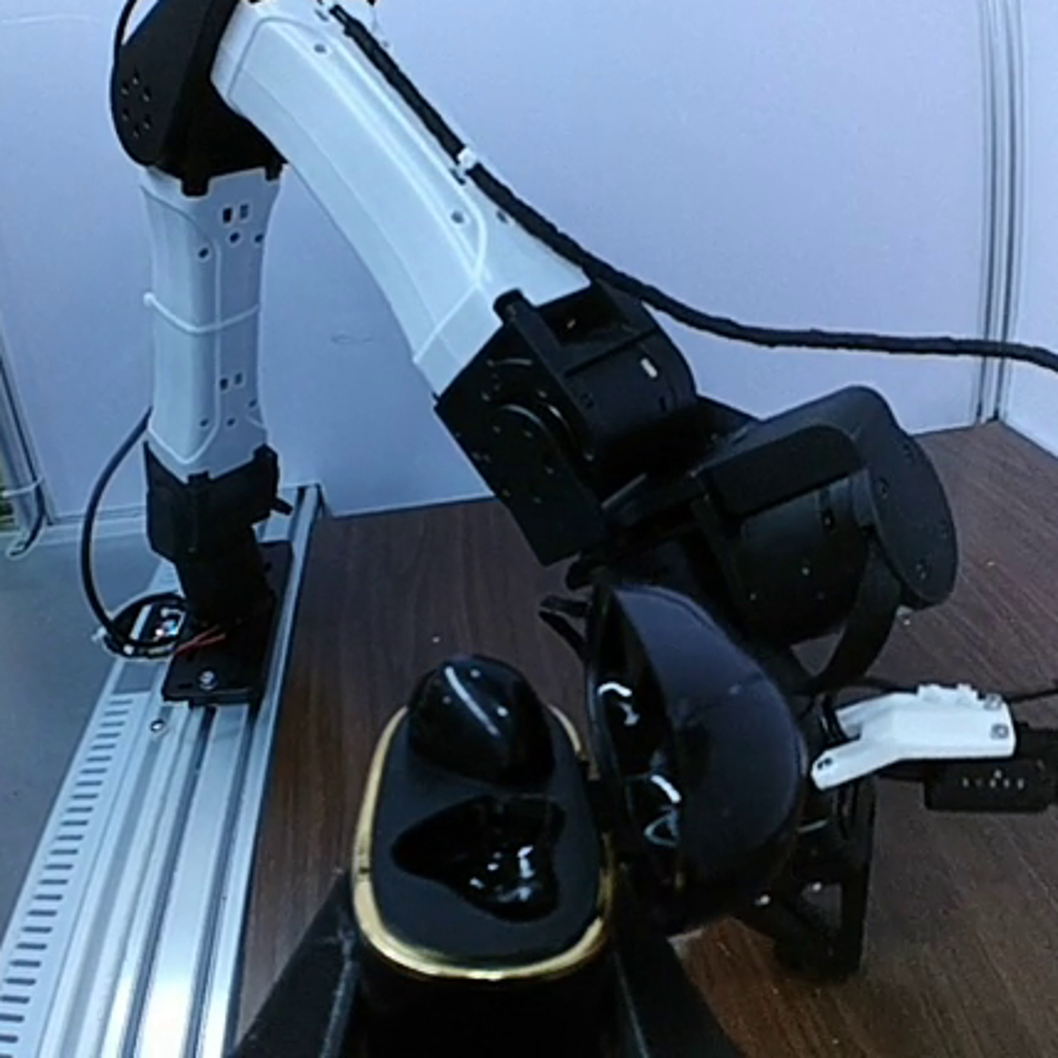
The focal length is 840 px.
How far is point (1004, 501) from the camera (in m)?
0.61
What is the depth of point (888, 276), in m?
0.75
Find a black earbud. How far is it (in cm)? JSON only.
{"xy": [479, 722], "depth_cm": 8.4}
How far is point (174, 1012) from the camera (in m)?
0.30
